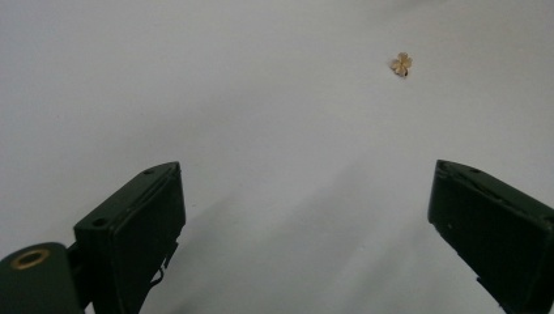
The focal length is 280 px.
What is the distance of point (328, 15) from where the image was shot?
20.9cm

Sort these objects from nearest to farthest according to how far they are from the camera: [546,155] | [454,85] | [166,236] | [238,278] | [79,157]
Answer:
[166,236] → [238,278] → [79,157] → [546,155] → [454,85]

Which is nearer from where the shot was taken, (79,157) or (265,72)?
(79,157)

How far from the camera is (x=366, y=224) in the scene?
4.94 inches

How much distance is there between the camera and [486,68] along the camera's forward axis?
0.629ft

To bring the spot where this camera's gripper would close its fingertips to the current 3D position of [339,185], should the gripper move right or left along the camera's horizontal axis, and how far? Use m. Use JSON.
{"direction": "right", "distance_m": 0.020}

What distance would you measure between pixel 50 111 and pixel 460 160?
0.700ft

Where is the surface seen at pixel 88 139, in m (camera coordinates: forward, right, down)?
(0.136, -0.091, -0.009)

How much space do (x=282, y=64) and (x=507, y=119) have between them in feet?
0.455

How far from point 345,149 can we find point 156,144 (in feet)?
0.309

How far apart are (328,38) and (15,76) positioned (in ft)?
0.608

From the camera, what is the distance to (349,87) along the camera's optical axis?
170 millimetres

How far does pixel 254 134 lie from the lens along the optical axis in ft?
0.479

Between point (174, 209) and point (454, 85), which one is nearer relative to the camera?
point (174, 209)

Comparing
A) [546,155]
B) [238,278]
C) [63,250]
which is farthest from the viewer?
[546,155]

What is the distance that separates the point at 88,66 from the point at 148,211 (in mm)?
135

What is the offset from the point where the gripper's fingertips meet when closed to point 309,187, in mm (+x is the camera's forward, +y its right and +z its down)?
(19, 5, 7)

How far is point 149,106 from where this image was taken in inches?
5.89

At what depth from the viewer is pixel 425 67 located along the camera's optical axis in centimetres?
18.6

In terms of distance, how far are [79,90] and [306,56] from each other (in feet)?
0.432

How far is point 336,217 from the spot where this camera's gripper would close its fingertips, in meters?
0.028

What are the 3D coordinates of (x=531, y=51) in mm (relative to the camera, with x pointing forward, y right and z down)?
(207, 186, -77)

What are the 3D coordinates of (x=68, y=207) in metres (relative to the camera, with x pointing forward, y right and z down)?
(0.118, -0.088, 0.021)

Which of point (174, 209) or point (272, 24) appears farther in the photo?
point (272, 24)

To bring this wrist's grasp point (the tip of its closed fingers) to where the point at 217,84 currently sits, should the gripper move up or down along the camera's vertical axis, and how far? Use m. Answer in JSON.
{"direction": "up", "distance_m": 0.049}

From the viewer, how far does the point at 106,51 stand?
0.168 m

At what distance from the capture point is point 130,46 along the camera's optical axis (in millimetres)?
173
